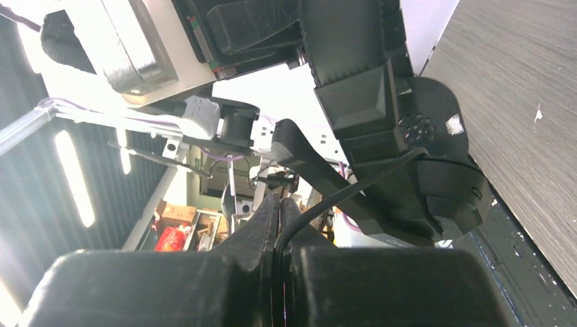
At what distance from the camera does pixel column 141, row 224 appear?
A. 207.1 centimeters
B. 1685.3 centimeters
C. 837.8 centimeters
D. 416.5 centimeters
D

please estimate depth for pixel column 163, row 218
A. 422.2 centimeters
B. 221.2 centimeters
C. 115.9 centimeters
A

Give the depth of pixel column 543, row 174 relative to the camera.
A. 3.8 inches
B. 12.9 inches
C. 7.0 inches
B

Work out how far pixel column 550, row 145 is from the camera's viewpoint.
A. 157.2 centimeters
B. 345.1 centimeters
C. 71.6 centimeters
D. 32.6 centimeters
D

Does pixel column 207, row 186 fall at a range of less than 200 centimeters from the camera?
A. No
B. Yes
A

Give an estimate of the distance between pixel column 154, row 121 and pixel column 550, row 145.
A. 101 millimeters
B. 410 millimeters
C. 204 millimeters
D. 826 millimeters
D

